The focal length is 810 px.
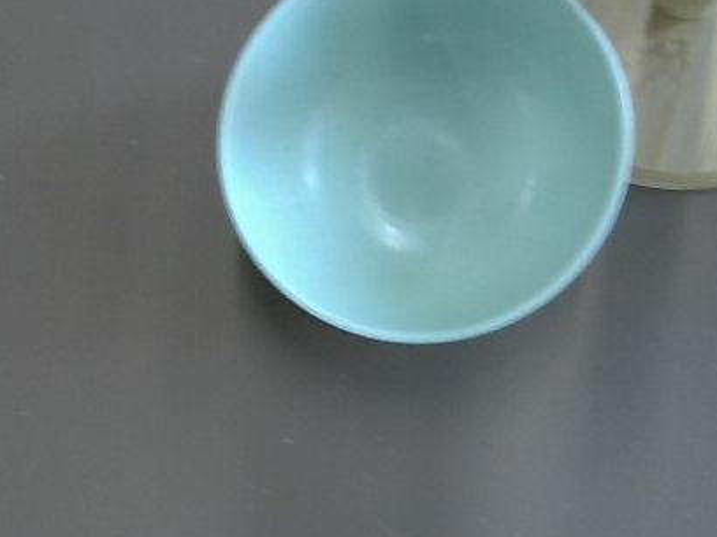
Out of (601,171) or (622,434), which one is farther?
(622,434)

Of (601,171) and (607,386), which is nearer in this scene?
(601,171)

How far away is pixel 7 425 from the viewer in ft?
1.115

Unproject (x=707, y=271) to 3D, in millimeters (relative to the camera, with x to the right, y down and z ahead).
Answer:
(133, 1, 306)

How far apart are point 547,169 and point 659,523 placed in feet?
0.458

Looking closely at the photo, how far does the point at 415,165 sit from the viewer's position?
31.5 centimetres

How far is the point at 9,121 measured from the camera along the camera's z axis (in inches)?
13.61

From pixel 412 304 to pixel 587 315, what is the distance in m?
0.073

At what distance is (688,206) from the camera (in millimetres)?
308

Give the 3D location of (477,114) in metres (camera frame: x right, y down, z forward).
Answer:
(0.046, -0.059, 0.310)

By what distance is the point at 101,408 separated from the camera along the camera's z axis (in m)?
0.335

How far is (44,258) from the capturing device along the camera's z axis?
1.119 ft

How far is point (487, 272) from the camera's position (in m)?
0.293

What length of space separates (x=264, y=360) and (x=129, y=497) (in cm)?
7.8

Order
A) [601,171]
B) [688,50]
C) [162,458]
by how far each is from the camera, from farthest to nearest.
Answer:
[162,458], [688,50], [601,171]

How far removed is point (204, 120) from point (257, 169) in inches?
2.43

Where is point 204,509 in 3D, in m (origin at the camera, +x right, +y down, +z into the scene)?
(-0.061, 0.096, 0.327)

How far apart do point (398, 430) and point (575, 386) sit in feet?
0.231

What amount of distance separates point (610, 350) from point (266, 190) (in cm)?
14.4

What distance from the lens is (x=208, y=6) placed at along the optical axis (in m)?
0.336

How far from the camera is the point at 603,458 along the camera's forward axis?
30.8 cm

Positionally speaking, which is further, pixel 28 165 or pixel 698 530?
pixel 28 165

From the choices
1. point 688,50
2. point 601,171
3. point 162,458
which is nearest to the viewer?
point 601,171
